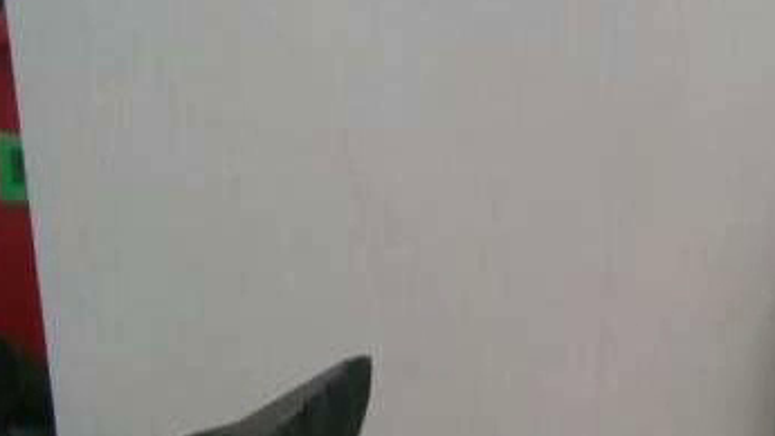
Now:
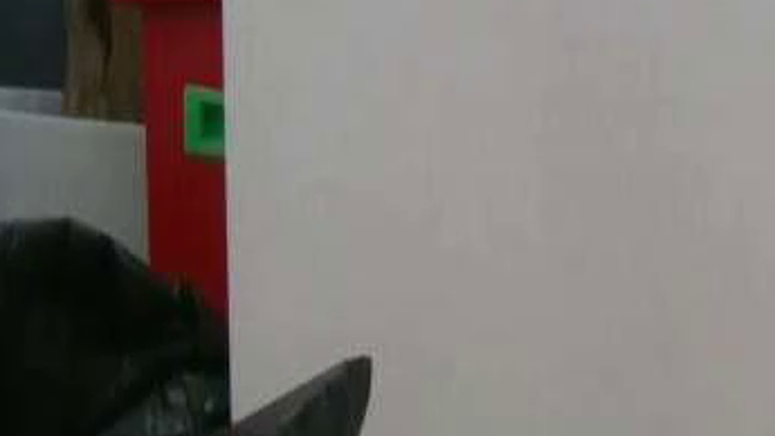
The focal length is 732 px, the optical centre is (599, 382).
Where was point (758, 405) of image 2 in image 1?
[563, 387]
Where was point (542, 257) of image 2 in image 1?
[354, 274]
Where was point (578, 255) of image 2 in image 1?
[388, 269]
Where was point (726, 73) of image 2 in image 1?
[508, 91]
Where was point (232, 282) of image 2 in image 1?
[48, 330]
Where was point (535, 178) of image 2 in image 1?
[341, 202]
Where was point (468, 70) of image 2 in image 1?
[268, 106]
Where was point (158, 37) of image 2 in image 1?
out of view
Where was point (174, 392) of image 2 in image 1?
out of view
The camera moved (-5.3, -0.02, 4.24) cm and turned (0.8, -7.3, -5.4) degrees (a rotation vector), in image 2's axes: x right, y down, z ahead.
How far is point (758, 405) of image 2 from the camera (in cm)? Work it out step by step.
In image 1: (563, 387)
Lens distortion: small
Corrected for the turn = (563, 387) rotated by (-0.8, 7.3, 5.4) degrees = (655, 398)
Shift in x = 655 - 758 = -103 px
Pixels from centre = 655 - 599 = 56 px
Depth = (focal length * move right - pixels from centre * move ahead) / shift = (732 * (-5.3) - 56 * 4.24) / (-103) = (-3879.6 - 237.44) / (-103) = -4117.04 / (-103) = 40.0 cm
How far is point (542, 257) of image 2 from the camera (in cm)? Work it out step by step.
In image 1: (354, 274)
Lens distortion: small, but non-square pixels can throw off triangulation
Depth by eye ≈ 40.6 cm
